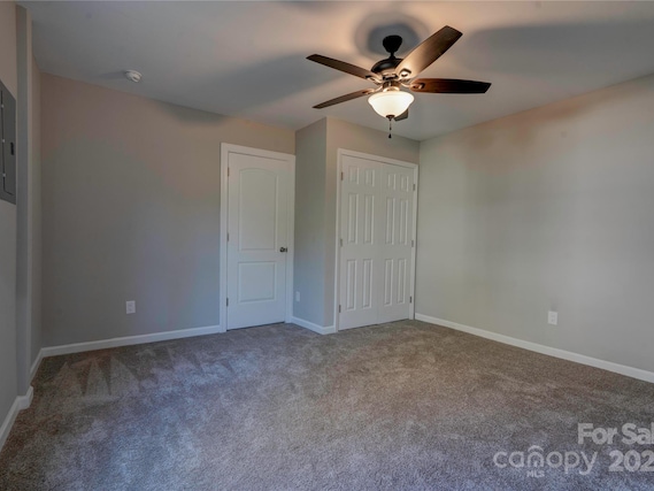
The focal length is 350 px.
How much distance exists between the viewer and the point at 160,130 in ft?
11.2

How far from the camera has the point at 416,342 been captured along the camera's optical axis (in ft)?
11.8

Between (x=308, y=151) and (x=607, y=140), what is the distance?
2841mm

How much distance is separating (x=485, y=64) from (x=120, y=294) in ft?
12.1

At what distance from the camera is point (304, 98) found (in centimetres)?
324

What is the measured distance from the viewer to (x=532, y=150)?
3.40 meters

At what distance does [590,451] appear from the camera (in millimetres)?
1787

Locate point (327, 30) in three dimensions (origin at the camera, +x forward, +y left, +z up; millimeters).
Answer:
(2186, -1, 1360)

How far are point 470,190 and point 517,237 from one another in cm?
77

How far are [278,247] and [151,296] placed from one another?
4.83ft

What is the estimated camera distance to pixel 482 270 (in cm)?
385

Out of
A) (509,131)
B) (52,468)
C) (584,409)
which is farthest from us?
(509,131)

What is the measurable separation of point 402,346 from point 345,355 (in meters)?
0.66

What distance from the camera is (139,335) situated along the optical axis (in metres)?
3.36

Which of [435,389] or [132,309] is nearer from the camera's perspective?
[435,389]

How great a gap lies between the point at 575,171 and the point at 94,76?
425 cm

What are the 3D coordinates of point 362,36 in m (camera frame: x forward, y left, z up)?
(2.23, -0.23, 1.35)

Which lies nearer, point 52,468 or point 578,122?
point 52,468

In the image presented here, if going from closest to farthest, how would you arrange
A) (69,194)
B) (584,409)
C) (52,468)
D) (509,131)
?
(52,468)
(584,409)
(69,194)
(509,131)

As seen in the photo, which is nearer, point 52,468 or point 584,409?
point 52,468

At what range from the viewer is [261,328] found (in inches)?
157

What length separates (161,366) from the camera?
9.25 ft

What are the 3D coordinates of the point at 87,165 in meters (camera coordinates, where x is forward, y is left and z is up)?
(3.09, 2.13, 0.72)
